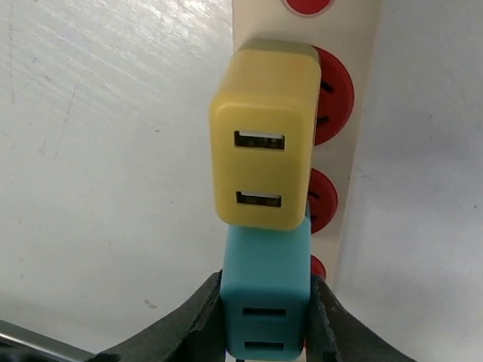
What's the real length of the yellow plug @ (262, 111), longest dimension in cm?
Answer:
5.5
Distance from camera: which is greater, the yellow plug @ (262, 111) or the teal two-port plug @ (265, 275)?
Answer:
teal two-port plug
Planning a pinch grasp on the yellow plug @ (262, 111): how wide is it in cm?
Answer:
2.5
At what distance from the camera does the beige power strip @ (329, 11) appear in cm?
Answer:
12.3
